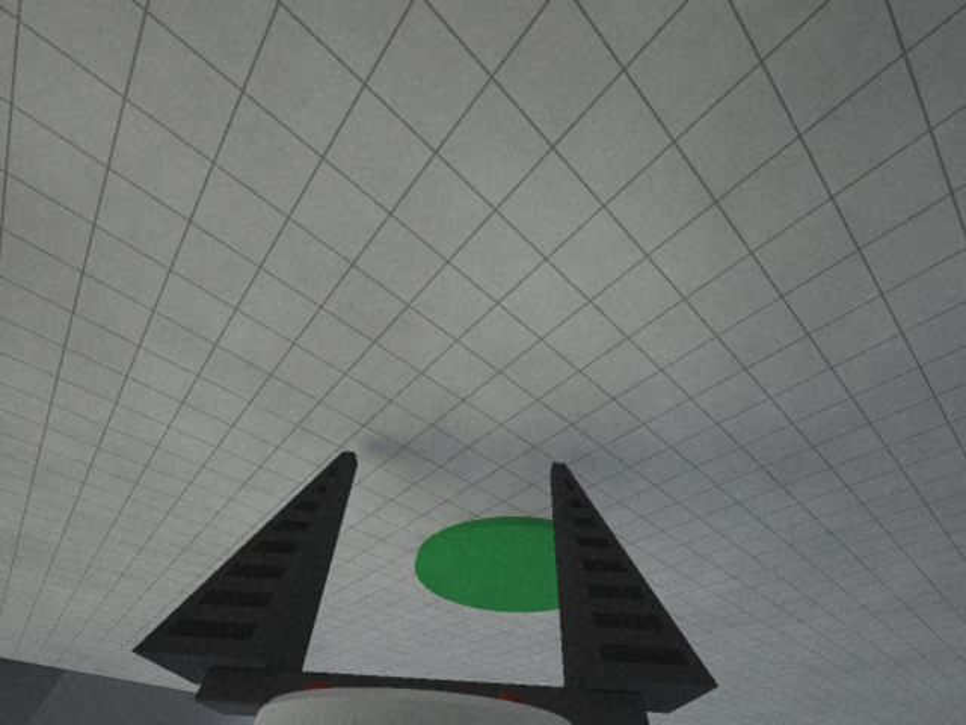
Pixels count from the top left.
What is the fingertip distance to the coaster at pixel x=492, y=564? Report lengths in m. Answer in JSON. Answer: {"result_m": 0.083}
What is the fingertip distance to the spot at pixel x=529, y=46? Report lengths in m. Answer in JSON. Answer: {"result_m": 0.112}
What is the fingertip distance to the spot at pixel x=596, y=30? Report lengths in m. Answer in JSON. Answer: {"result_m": 0.116}
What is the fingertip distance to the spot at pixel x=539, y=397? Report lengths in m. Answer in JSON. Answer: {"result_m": 0.039}
